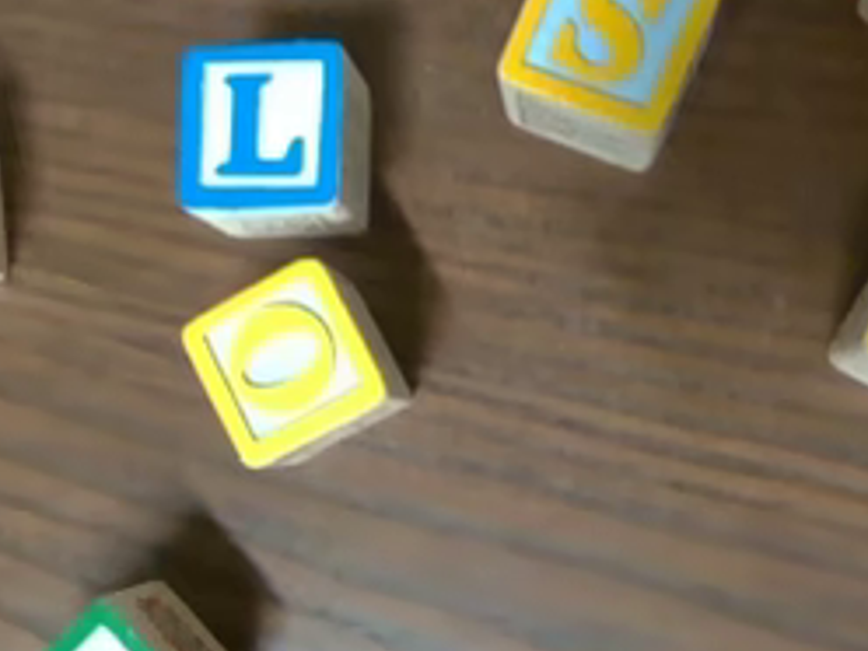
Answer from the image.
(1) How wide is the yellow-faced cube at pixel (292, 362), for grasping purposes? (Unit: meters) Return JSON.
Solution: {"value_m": 0.033}
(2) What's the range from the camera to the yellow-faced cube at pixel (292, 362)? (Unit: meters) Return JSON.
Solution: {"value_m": 0.206}
